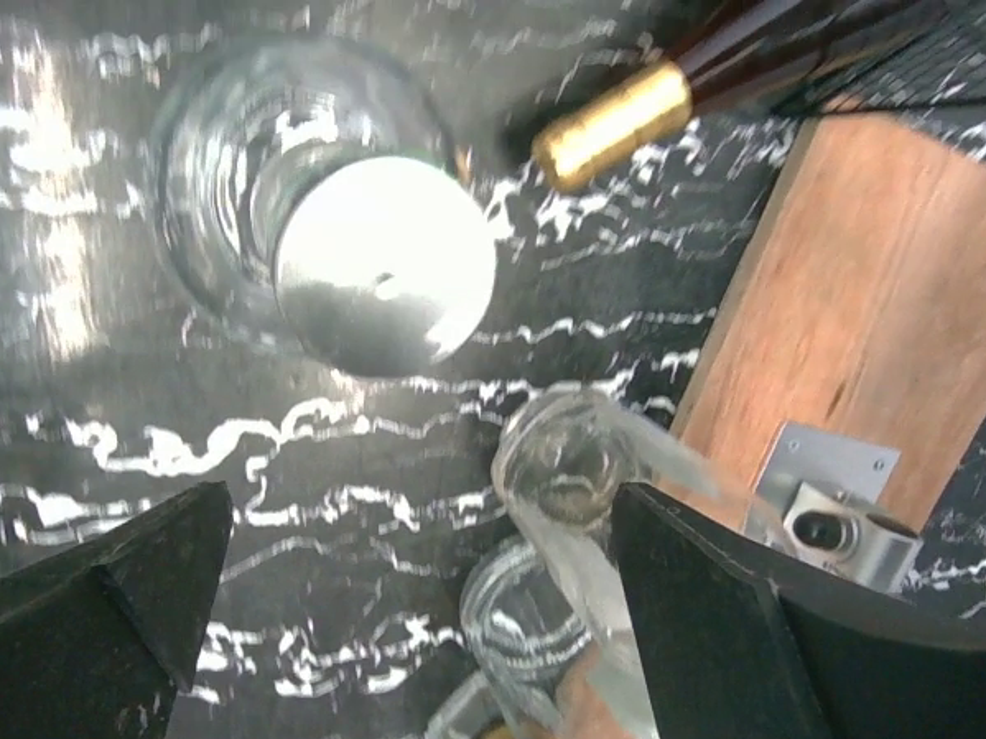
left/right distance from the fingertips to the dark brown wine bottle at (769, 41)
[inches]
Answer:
Just about 5.8 in right.
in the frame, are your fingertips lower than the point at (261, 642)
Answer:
No.
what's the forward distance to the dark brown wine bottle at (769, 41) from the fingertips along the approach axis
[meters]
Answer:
Looks like 0.222 m.
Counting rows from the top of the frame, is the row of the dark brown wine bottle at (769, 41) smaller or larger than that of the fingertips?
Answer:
The row number is smaller for the dark brown wine bottle at (769, 41).
